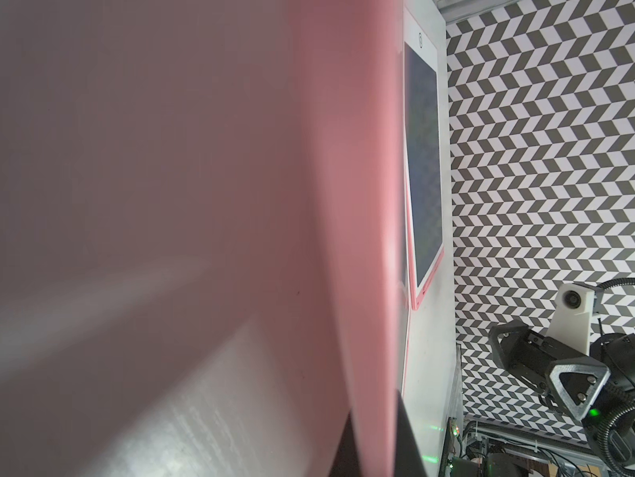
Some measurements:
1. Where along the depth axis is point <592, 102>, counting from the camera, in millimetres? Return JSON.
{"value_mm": 411}
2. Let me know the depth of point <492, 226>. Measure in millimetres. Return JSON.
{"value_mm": 573}
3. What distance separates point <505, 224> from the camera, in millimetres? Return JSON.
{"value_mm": 559}
